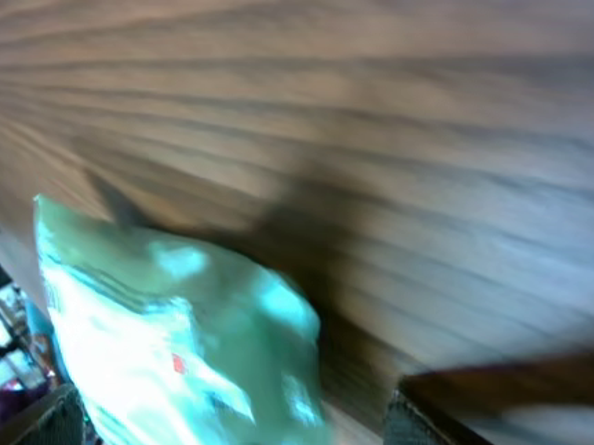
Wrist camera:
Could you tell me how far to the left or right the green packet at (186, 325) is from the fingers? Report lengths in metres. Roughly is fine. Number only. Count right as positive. -0.01
